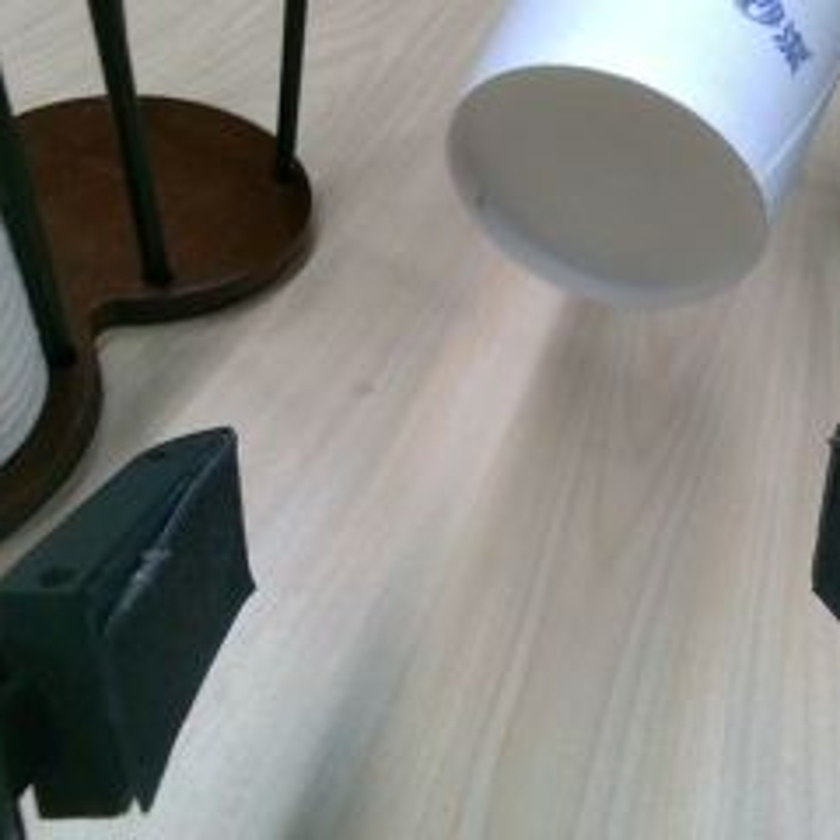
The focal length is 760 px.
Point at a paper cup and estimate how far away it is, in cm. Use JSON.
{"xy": [642, 106], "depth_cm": 10.5}
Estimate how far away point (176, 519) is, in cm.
7.8
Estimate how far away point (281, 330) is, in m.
0.223
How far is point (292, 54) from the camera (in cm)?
22.1
